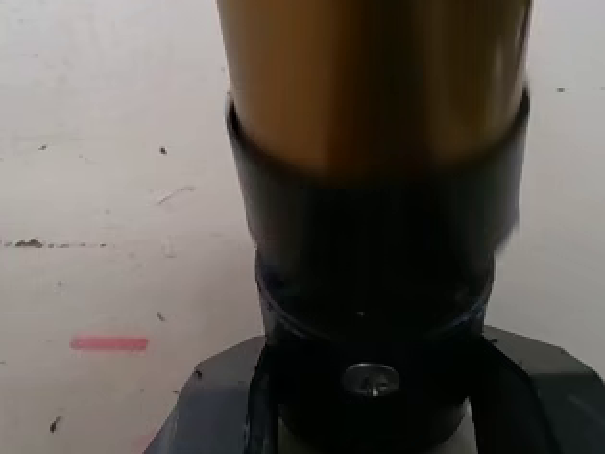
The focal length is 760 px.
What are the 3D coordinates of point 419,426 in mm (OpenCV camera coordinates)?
(14, 24, 92)

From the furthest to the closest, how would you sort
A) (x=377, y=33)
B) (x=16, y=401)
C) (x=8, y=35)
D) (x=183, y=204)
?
1. (x=8, y=35)
2. (x=183, y=204)
3. (x=16, y=401)
4. (x=377, y=33)

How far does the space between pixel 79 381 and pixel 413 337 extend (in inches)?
2.02

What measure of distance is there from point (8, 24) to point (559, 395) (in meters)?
0.151

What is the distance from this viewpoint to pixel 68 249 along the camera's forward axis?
0.406 feet

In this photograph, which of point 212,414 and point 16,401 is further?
point 16,401

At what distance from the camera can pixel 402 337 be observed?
0.256 feet

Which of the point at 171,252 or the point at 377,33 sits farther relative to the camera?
the point at 171,252

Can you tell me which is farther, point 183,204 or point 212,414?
point 183,204

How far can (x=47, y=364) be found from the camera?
10.7cm

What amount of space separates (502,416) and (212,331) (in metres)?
0.047

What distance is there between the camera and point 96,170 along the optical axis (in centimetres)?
13.8

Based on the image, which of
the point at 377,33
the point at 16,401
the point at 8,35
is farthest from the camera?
the point at 8,35

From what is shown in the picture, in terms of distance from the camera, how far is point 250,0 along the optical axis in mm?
61

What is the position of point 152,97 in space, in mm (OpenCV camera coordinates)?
(-30, -26, 156)

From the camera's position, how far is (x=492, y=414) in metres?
0.084

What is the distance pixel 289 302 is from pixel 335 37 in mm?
31

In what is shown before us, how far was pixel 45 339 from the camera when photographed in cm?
11.0

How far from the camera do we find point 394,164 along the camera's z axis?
2.54 inches

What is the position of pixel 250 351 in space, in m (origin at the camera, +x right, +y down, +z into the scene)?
(-0.006, 0.015, 0.092)

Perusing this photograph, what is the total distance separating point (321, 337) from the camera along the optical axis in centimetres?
8.0
